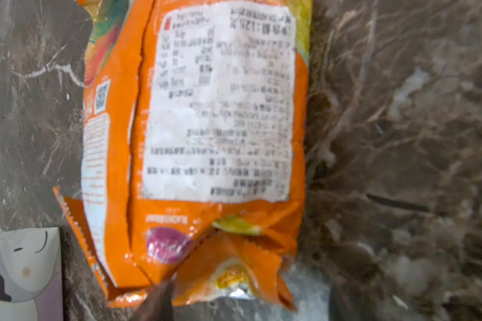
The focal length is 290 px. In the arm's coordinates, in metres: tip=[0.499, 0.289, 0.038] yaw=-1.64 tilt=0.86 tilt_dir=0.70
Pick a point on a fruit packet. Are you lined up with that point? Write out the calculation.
Fruit packet: at (188, 208)
Going straight down, the gripper lands at: (250, 295)
Gap right in the picture ≈ -0.006 m
Gap up in the picture ≈ 0.029 m
Picture right, in the arm's axes = (cos(yaw), sin(yaw)) = (cos(-1.64), sin(-1.64)) = (-0.069, -0.998)
Picture up, in the arm's axes = (-sin(yaw), cos(yaw)) = (0.998, -0.069)
Move = gap right · picture right + gap up · picture up = -0.006 · (-0.069, -0.998) + 0.029 · (0.998, -0.069) = (0.029, 0.004) m
New position = tip + move = (0.499, 0.289) + (0.029, 0.004) = (0.528, 0.293) m
Length of the move = √(0.029² + 0.004²) = 0.029 m
Lined up (within 0.02 m)? 0.029 ≥ 0.02, so no
